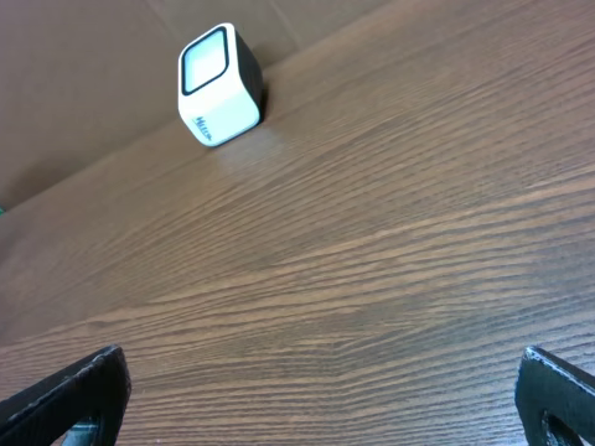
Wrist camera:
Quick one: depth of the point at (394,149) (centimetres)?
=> Approximately 31.0 centimetres.
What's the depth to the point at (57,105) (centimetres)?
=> Approximately 71.2 centimetres.
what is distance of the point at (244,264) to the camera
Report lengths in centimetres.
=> Approximately 32.3 centimetres.
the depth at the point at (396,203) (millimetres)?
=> Approximately 274 millimetres.
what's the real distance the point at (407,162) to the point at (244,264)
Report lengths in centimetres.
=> Approximately 14.8 centimetres.
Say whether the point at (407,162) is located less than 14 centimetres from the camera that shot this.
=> No.
